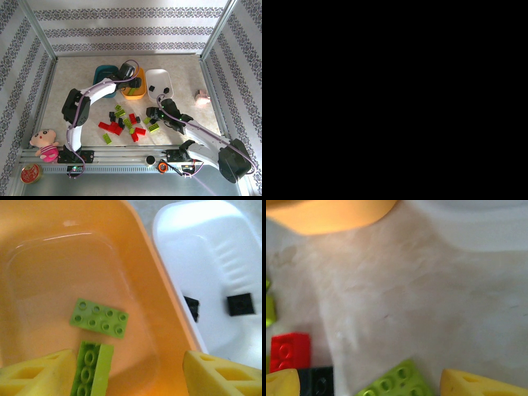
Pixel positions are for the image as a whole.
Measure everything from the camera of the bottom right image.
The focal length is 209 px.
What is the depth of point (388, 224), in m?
0.20
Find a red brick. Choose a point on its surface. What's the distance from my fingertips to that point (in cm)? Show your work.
Where the fingertips would meet: at (370, 379), depth ≈ 9.3 cm
Red brick: at (290, 351), depth ≈ 19.0 cm
Forward = object depth - fingertip depth = 19.0 - 9.3 = 9.7 cm
Right of the fingertips ≈ -7.2 cm
Down from the fingertips ≈ 1.1 cm
Total distance = sqrt(forward^2 + right^2 + down^2) = sqrt(9.7^2 + (-7.2)^2 + 1.1^2) = 12.1 cm
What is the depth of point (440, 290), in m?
0.16
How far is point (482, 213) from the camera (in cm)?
9.7
